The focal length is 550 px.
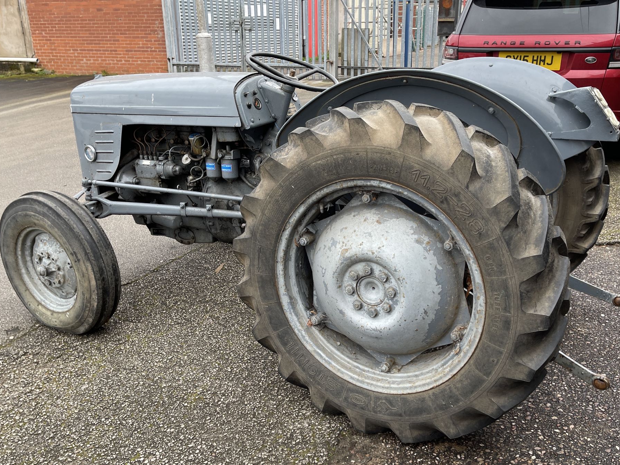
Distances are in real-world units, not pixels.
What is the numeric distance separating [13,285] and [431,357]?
8.07ft

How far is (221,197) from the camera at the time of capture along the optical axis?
9.77 feet

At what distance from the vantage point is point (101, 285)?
2874mm

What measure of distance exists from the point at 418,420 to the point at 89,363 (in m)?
1.72

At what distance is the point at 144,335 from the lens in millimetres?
3042

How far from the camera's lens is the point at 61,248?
10.0 feet

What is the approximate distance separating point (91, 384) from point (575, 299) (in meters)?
2.72

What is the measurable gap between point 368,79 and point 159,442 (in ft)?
5.59

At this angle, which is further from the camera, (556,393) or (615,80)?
(615,80)

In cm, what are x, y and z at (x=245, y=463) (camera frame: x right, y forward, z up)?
(-25, 211, -88)

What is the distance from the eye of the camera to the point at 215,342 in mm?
2964

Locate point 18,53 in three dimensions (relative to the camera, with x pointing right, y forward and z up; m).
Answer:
(-7.40, 14.01, 4.54)

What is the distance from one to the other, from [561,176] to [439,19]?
14396mm

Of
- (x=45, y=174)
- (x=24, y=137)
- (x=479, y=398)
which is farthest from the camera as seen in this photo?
(x=24, y=137)

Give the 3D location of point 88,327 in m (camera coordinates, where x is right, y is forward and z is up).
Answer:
(-1.19, 2.96, -0.51)

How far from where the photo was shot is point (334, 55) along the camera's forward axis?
32.3ft

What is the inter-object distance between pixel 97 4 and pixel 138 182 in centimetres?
1089

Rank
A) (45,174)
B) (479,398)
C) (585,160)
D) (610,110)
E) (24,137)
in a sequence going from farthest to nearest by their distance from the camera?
1. (24,137)
2. (45,174)
3. (585,160)
4. (610,110)
5. (479,398)

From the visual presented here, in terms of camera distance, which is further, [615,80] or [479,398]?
[615,80]

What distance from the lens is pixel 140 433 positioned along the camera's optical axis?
2.29m

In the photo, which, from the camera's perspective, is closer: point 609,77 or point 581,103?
point 581,103

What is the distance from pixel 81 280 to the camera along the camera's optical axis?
289cm

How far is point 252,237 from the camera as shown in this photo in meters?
2.19
